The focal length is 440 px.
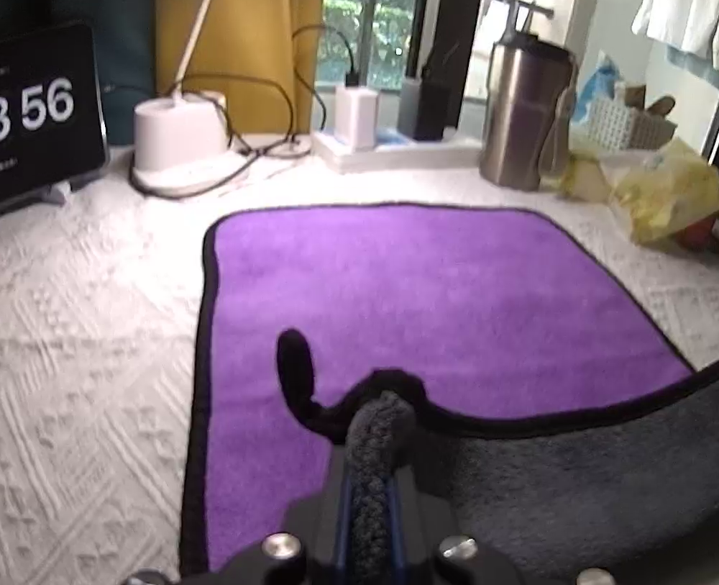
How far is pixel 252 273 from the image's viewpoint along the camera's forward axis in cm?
26.5

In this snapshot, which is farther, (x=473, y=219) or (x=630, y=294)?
(x=473, y=219)

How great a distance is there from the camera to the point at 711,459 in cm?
13.2

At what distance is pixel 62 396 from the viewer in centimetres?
17.5

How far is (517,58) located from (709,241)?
31.2 cm

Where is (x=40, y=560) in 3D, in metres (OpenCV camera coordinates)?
(-0.123, 0.096, 0.111)

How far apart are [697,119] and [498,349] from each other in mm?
2195

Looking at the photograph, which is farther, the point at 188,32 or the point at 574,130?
the point at 574,130

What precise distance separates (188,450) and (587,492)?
0.504 feet

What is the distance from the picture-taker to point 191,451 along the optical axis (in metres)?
0.163

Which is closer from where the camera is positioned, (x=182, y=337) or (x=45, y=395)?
(x=45, y=395)

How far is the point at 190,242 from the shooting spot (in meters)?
0.294

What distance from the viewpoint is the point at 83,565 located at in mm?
115

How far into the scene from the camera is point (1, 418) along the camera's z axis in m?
0.157

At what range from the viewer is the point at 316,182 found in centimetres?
39.7

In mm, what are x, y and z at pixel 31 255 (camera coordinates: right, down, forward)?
(-248, -37, 267)

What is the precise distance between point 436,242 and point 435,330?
0.331 ft

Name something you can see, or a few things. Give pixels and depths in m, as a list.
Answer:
- purple towel (405,291): 0.264 m
- white desk lamp (182,132): 0.371 m
